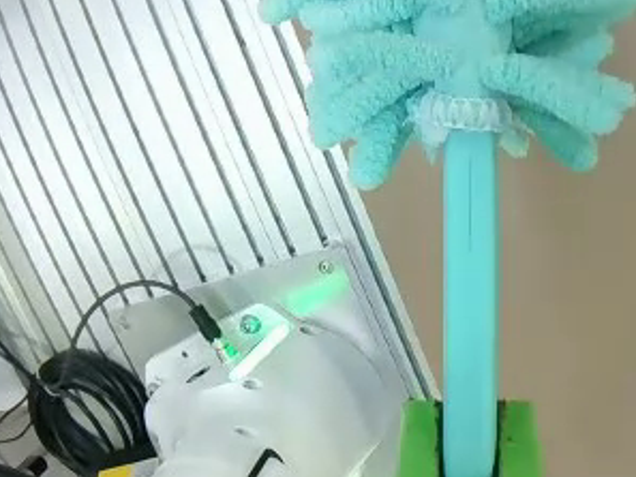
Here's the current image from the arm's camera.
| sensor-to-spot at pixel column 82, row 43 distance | 60.1 centimetres |
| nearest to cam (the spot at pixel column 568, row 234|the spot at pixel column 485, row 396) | the spot at pixel column 485, row 396 |
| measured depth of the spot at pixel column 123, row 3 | 57.5 centimetres |
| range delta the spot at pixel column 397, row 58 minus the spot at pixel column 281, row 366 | -44.2 centimetres |
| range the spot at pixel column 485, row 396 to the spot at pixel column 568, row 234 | 27.5 centimetres |
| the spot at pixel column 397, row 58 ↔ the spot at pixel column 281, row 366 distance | 46.0 centimetres |
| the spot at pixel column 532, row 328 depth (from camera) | 40.5 centimetres |
